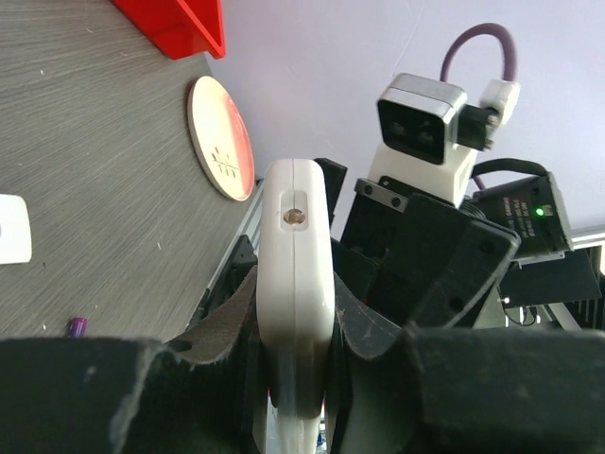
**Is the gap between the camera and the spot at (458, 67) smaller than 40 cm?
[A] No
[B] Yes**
[A]

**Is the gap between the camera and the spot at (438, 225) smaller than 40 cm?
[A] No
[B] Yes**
[B]

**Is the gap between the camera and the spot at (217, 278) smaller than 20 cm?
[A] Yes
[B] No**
[B]

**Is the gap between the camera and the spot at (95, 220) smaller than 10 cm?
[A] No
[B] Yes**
[A]

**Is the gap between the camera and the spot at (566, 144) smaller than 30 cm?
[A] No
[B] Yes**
[A]

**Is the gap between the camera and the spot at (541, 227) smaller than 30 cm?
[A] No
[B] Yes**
[B]

